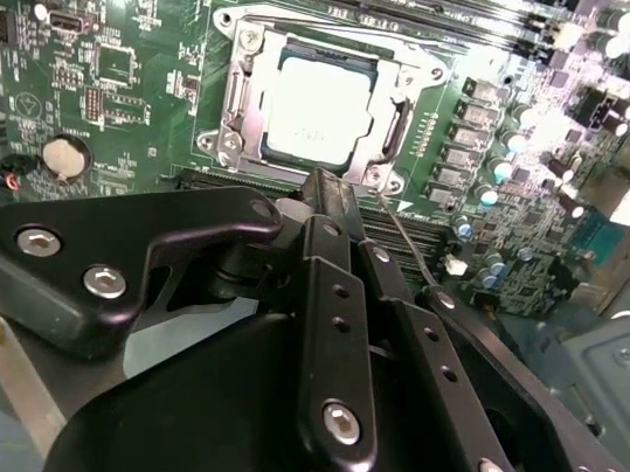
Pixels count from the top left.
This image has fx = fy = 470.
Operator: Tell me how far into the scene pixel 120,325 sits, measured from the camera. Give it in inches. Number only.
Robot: 2.8
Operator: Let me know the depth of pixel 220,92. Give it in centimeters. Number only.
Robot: 20.8
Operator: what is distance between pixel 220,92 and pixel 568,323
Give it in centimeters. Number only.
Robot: 22.1
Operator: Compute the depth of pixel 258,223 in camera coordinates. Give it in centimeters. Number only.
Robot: 10.8
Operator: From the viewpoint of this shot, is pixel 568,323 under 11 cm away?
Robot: no
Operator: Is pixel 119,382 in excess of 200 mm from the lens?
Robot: no
